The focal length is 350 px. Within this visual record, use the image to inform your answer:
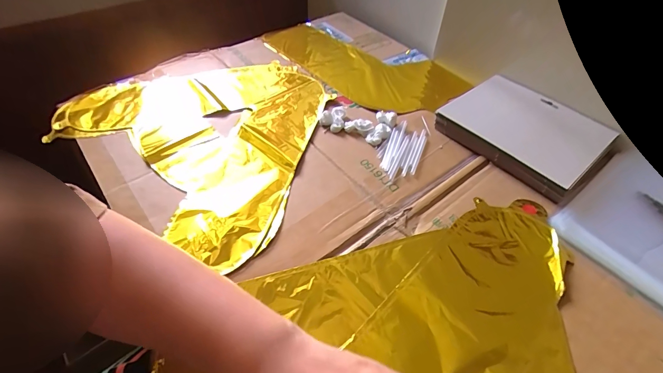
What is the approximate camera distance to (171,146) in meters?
0.470

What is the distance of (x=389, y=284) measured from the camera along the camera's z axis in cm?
35.3

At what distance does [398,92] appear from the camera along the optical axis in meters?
0.603

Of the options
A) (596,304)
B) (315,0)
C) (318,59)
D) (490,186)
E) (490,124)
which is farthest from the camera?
(315,0)

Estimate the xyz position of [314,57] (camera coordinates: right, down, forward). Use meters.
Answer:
(-0.032, -0.247, 0.676)

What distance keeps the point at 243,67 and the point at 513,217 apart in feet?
1.581

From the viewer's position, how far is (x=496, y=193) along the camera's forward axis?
0.445 m

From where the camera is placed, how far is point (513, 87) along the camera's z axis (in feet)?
1.855

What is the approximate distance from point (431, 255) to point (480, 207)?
3.98 inches

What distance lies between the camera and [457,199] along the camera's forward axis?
0.436m

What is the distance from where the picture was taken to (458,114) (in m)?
0.534

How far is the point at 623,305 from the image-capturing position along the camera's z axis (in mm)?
355

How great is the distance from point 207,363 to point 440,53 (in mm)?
650

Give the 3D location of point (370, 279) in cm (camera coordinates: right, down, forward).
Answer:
(3.9, 9.4, 35.5)

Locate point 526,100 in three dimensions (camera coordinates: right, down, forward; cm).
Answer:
(30.8, -13.6, 55.6)

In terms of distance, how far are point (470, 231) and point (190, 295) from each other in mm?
302

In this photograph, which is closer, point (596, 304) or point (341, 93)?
point (596, 304)

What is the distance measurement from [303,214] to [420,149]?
20.1cm

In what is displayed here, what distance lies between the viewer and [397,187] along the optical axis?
1.463ft

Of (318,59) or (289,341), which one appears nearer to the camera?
(289,341)

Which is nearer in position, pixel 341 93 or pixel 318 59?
pixel 341 93

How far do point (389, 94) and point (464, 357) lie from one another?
42.3 centimetres

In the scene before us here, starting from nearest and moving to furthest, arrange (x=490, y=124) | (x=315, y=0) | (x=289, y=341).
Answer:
(x=289, y=341) < (x=490, y=124) < (x=315, y=0)
